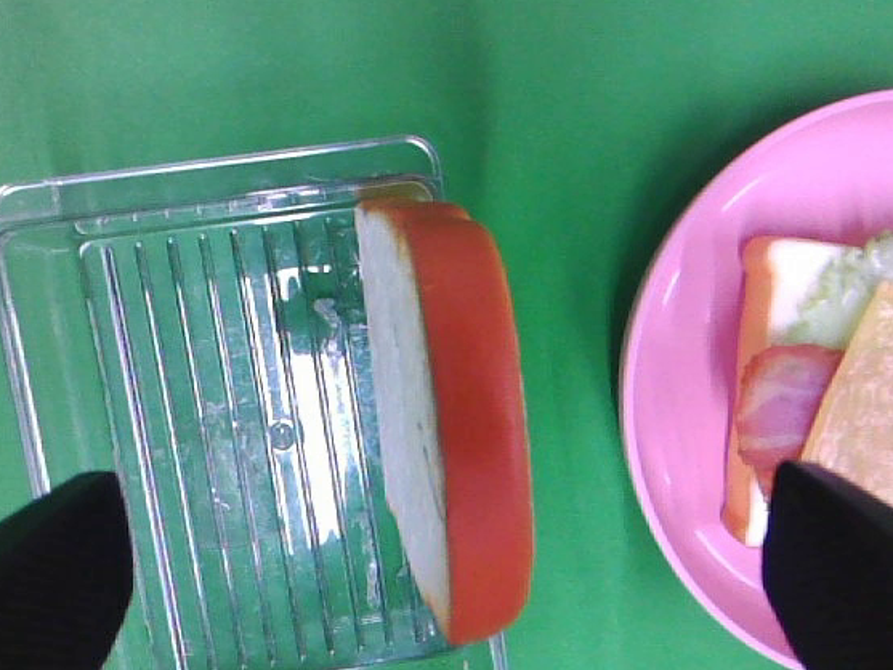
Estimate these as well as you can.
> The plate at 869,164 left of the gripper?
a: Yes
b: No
b
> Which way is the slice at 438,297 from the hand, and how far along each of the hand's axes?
0.001 m to the left, then 0.020 m up, then 0.047 m forward
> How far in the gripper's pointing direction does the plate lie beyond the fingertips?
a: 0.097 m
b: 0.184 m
b
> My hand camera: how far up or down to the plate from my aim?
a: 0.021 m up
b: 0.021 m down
a
